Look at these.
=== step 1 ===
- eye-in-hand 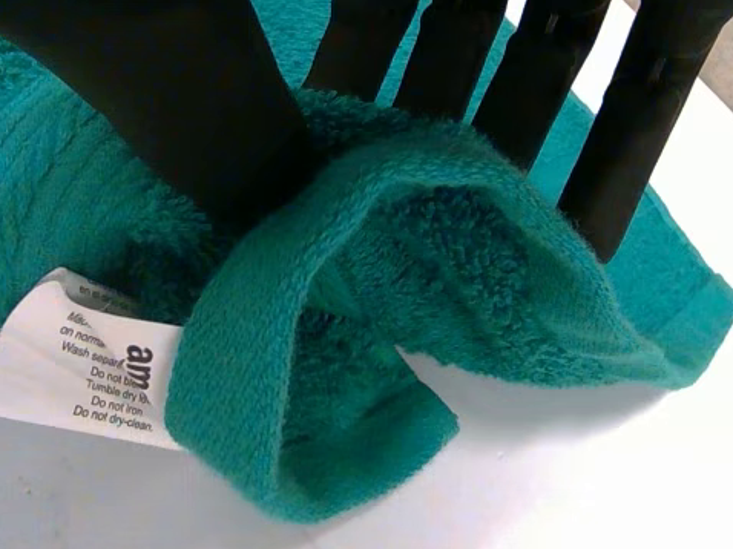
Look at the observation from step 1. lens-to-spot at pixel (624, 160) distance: 11.4 centimeters
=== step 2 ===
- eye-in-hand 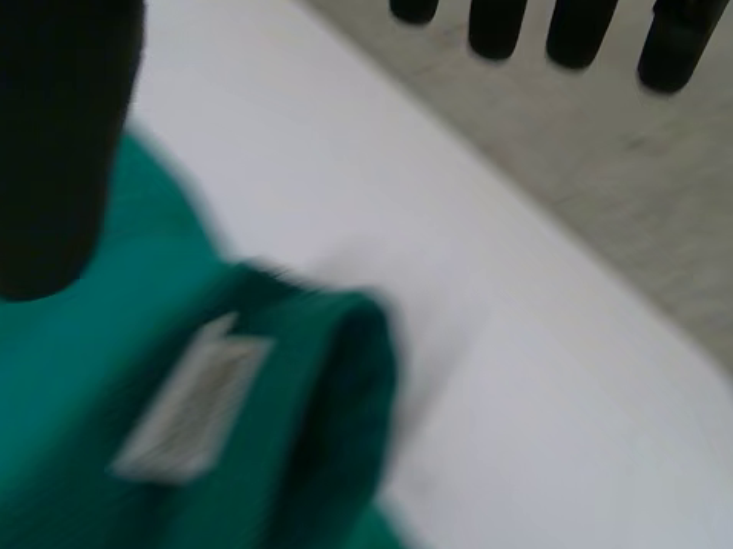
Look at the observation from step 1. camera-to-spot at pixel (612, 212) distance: 11.7 centimeters
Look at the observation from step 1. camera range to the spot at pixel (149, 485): 11.3 centimeters
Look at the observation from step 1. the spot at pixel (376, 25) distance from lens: 12.8 centimeters
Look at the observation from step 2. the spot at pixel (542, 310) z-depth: 44.2 centimeters
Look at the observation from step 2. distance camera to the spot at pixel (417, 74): 59.3 centimeters
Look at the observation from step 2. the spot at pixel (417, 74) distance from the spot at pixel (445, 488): 43.5 centimeters
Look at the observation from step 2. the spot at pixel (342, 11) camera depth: 58.9 centimeters
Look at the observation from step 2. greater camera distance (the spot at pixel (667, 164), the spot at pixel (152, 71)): the spot at pixel (667, 164)
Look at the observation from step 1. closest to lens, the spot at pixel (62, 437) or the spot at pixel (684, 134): the spot at pixel (62, 437)
